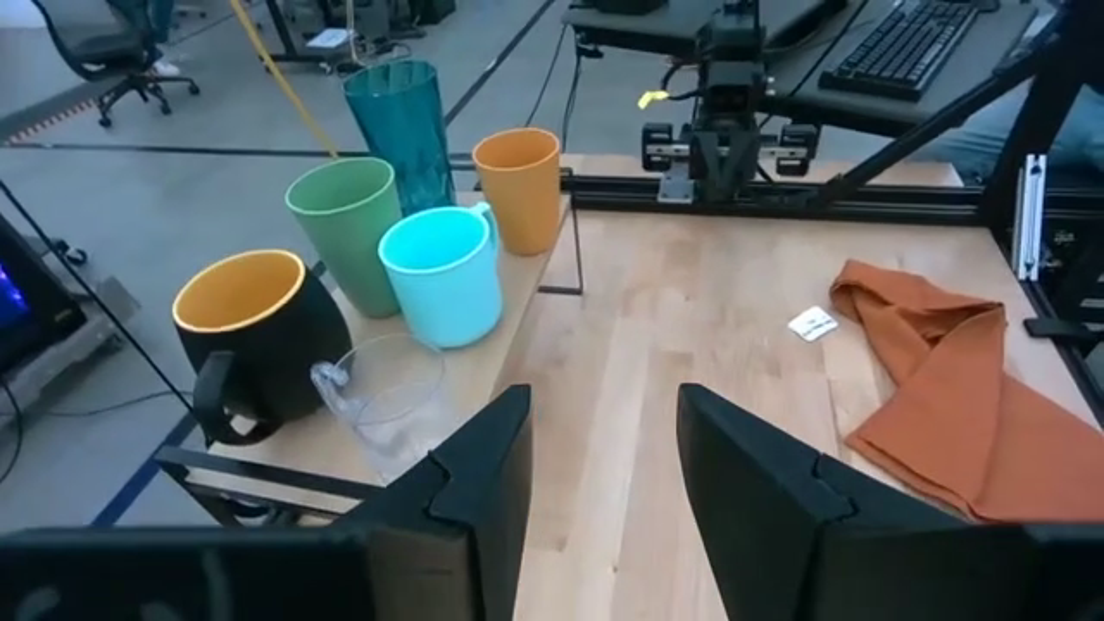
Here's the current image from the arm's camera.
1. Give an estimate of the overall length of the light blue mug near (439, 247). In cm, please.
11.2
2. Depth-wise, the tan cloth or the white tag near (815, 321): which comes first?
tan cloth
3. Measure the straight-line distance from the white tag near (815, 321) to the cup near (354, 181). In cm, please.
51.7
4. whats closer to the camera the cup near (354, 181) or the black mug near (259, 319)
black mug
5. Compared to 20 cm, is the light blue mug near (439, 247) wider? Answer yes or no.
No
